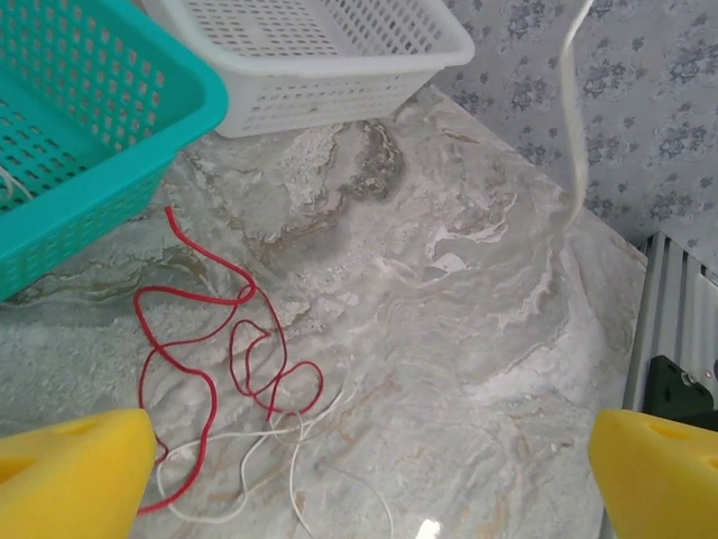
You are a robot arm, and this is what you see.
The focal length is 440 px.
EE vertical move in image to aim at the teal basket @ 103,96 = up
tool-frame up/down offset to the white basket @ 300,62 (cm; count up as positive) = 7.1
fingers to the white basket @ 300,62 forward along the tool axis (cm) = 24.6
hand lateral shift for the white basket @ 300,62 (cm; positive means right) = -4.6
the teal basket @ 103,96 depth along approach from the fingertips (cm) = 23.3
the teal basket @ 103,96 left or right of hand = left
